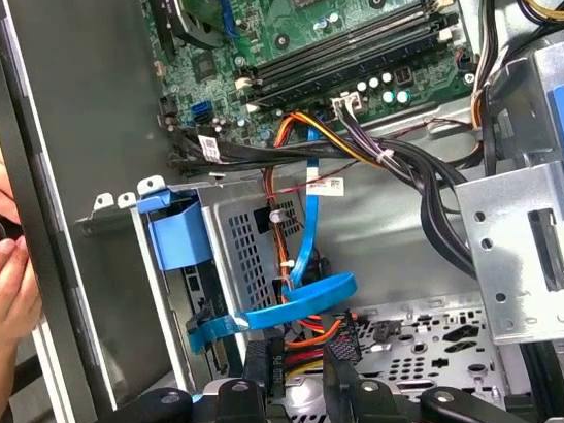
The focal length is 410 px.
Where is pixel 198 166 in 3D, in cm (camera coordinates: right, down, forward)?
(-5.9, -3.2, 28.9)

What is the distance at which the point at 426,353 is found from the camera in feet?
0.824

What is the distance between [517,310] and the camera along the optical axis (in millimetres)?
148

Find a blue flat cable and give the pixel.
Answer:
(300, 306)

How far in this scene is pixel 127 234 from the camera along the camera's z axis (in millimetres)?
289

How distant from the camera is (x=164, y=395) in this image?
0.109 meters

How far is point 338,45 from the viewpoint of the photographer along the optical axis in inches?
11.57

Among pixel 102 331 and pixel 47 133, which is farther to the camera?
pixel 102 331

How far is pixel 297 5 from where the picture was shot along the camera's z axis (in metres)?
0.306

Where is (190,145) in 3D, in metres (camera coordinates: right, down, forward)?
(-0.065, -0.046, 0.286)

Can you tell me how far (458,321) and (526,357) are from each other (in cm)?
11.9

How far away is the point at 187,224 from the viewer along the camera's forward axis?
0.668 ft

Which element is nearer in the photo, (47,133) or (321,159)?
(47,133)

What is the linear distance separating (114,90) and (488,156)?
25.6 centimetres

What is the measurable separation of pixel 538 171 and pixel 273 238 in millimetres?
167

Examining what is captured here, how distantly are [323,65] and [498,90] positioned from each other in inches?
5.69

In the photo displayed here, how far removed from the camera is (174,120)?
35.6 centimetres

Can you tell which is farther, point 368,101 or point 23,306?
point 23,306
